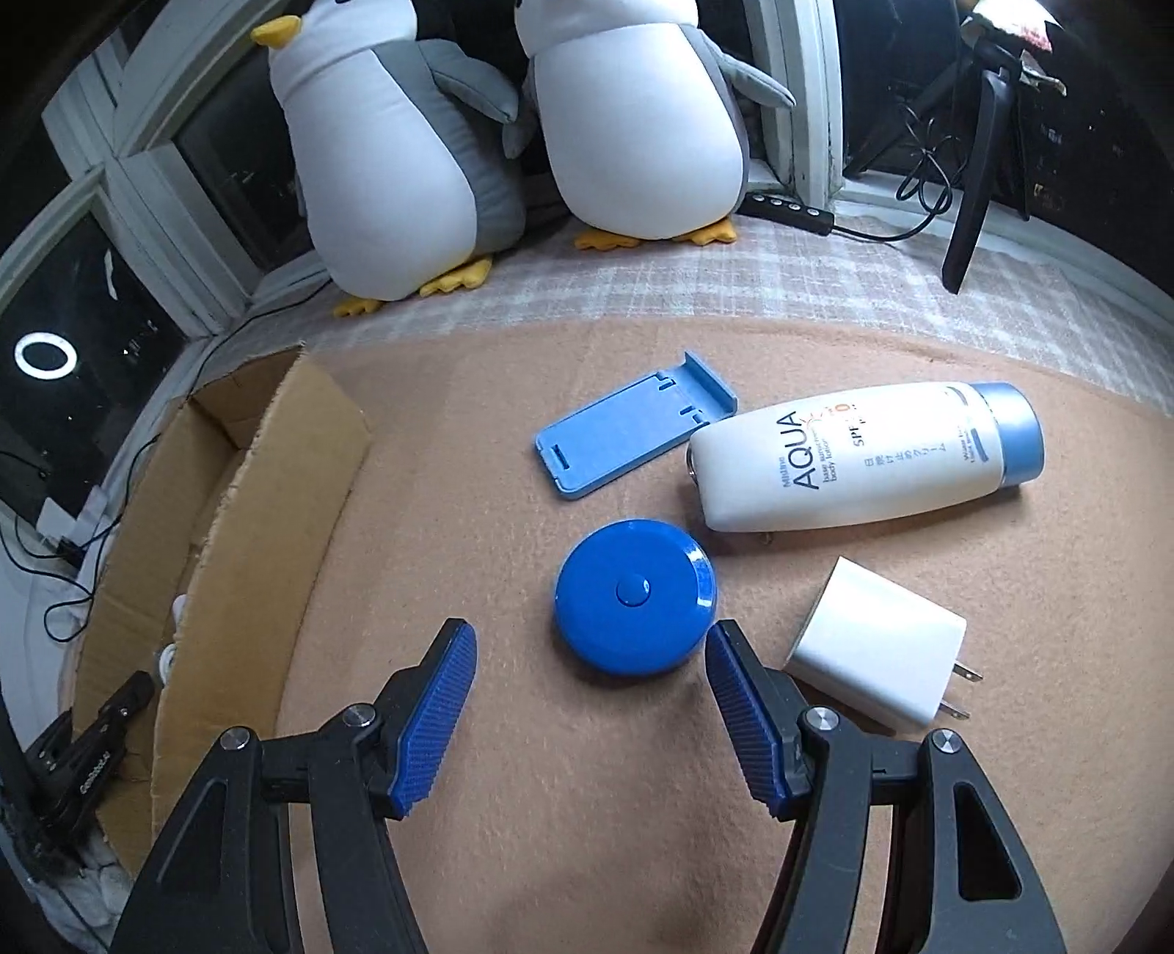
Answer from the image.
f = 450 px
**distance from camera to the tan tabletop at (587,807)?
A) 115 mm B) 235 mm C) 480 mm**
A

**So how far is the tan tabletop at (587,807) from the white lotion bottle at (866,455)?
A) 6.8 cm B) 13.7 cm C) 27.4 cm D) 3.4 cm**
B

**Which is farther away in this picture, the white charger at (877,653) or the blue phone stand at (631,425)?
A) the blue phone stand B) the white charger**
A

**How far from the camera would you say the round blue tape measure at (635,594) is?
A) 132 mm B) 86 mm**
A

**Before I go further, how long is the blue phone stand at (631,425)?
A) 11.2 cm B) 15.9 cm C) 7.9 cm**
C

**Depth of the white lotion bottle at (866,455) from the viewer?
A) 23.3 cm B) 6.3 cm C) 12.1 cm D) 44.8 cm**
C

